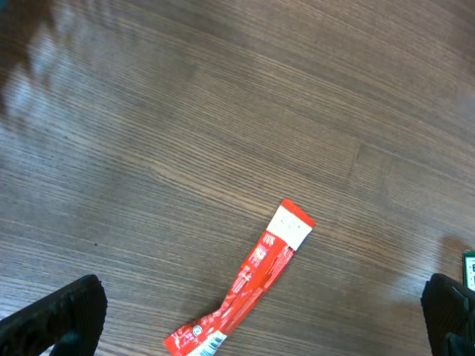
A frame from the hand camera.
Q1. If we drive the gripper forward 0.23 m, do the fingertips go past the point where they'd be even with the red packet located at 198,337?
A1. Yes.

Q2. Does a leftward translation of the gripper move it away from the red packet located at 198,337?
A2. No.

